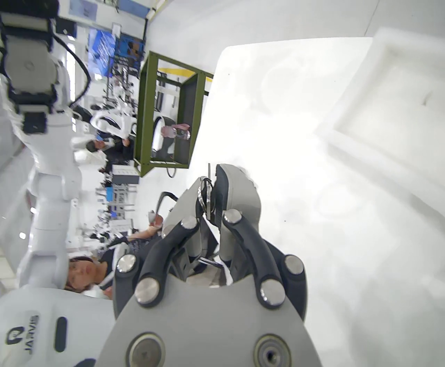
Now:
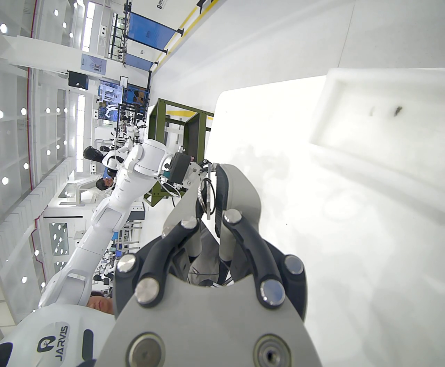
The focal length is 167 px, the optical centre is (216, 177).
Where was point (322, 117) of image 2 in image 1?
[357, 98]
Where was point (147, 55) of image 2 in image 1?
[144, 1]
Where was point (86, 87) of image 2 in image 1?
[75, 35]
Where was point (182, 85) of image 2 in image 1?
[182, 38]
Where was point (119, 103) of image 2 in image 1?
[111, 56]
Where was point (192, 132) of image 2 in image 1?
[188, 96]
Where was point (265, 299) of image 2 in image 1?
on the gripper
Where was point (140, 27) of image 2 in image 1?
out of view
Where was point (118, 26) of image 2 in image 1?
out of view
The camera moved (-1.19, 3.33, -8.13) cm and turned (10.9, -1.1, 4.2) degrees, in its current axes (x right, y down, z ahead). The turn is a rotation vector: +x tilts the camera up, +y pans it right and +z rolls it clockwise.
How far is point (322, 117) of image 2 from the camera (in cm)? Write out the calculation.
Match in image 1: (357, 98)
Lens distortion: too large to triangulate
Depth ≈ 31.9 cm
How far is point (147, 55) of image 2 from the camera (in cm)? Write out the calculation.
Match in image 1: (144, 1)
Lens distortion: too large to triangulate
Depth ≈ 462.1 cm
